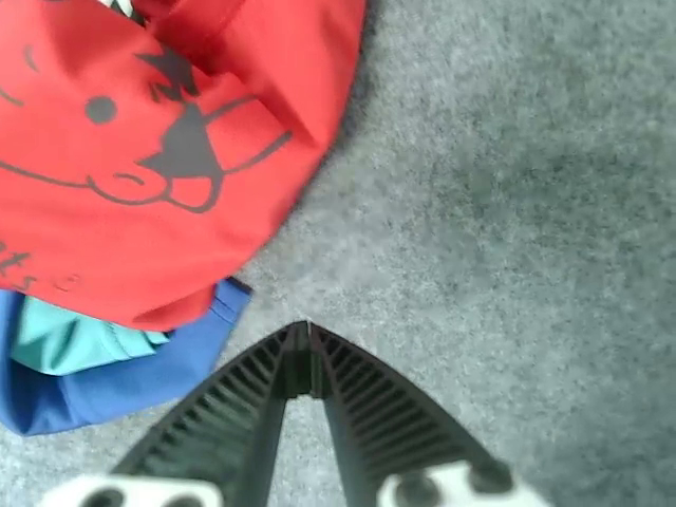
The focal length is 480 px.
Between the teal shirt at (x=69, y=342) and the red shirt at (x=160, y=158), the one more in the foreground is the red shirt.
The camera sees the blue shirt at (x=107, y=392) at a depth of 0.227 metres.
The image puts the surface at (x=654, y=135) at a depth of 0.192 metres.
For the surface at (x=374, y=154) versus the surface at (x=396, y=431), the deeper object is the surface at (x=374, y=154).
